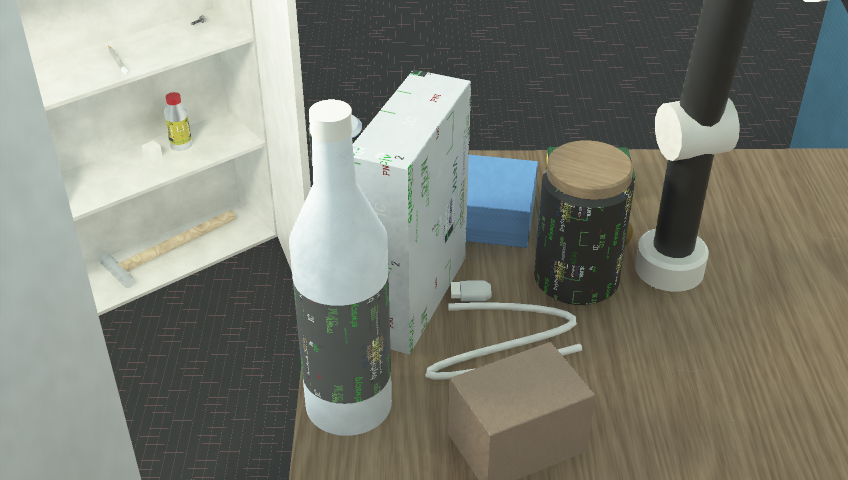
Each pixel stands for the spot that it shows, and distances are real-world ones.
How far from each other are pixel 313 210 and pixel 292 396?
50.07 inches

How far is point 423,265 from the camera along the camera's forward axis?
37.42 inches

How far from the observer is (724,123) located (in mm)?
940

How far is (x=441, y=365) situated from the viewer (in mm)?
959

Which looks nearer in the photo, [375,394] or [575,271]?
[375,394]

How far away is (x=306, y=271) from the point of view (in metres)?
0.796

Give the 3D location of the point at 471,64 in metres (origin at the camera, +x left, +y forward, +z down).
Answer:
(-0.135, 2.996, -0.499)

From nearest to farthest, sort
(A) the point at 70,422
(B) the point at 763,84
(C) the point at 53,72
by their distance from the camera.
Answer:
1. (A) the point at 70,422
2. (C) the point at 53,72
3. (B) the point at 763,84

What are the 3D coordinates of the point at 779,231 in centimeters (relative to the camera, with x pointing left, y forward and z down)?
(-37.9, 112.3, -0.9)

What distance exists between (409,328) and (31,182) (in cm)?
49.7

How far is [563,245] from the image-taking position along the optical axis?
0.985m

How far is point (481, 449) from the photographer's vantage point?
837mm

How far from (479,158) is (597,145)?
18.4cm

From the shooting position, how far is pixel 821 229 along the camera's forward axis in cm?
112.6

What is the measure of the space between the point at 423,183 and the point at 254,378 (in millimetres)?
1229

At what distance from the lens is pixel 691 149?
943 millimetres

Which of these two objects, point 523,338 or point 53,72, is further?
point 53,72
